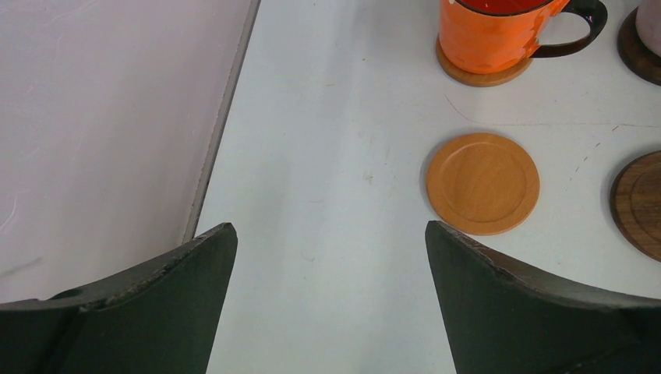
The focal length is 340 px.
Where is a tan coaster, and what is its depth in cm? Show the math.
Location: (482, 177)
Edges: (427, 184), (539, 184)
Size in the image = 539 - 427 = 112 px
Actual size ≈ 9.0 cm
Depth = focal length × actual size / size in the image = 340 × 9.0 / 112 = 27.3 cm
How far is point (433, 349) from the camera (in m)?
0.27
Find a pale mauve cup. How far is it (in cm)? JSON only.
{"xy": [643, 17], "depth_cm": 27.0}
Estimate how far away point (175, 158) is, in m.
0.36
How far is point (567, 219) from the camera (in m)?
0.27
